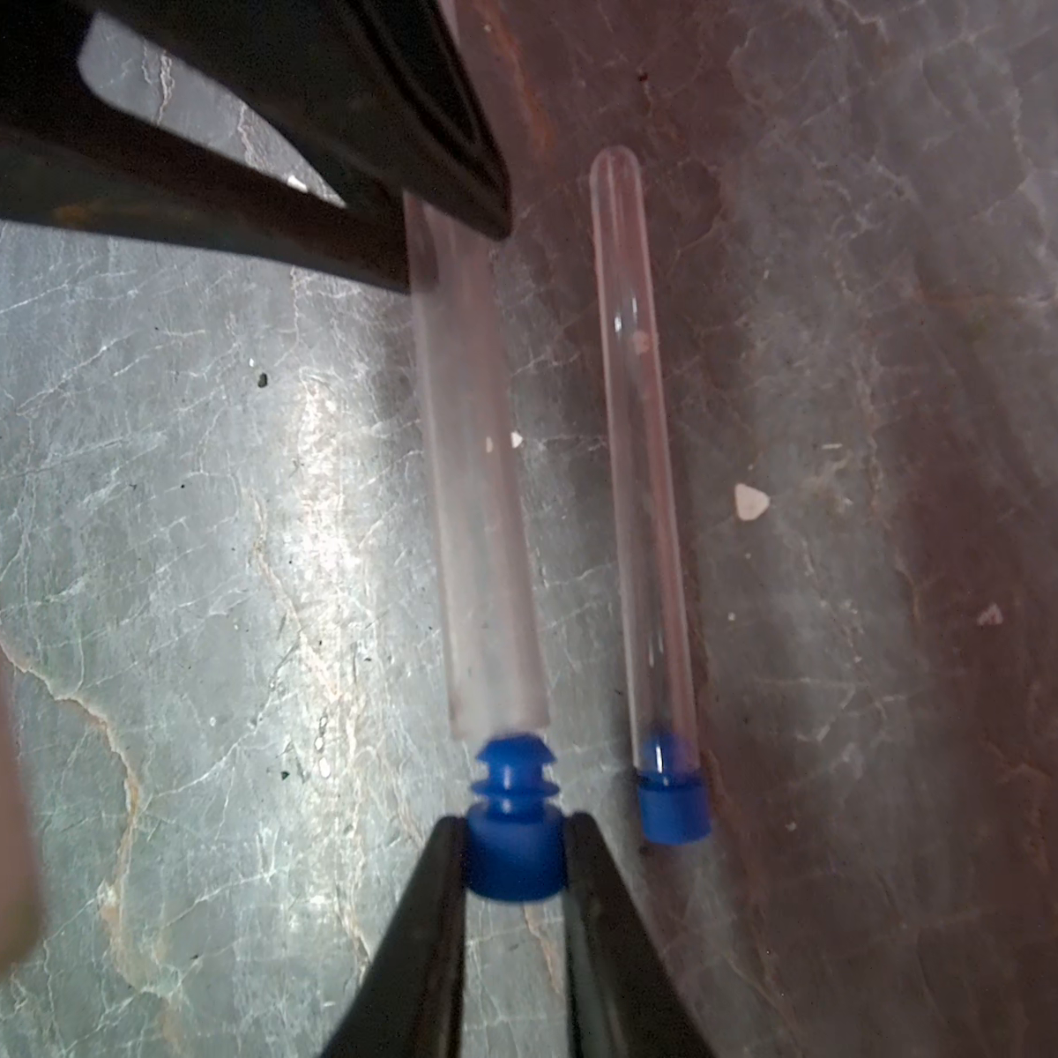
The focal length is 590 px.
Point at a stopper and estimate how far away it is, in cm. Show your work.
Position in the image: (513, 817)
Endpoints: (467, 822), (561, 816)
Size in the image = sqrt((561 - 467)^2 + (822 - 816)^2) = 94 px
Real size ≈ 1.4 cm
Distance from the camera = focal length * real size / size in the image = 590 * 1.4 / 94 = 8.8 cm
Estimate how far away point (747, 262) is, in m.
0.162
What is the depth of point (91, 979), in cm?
15.8
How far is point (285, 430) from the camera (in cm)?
17.3
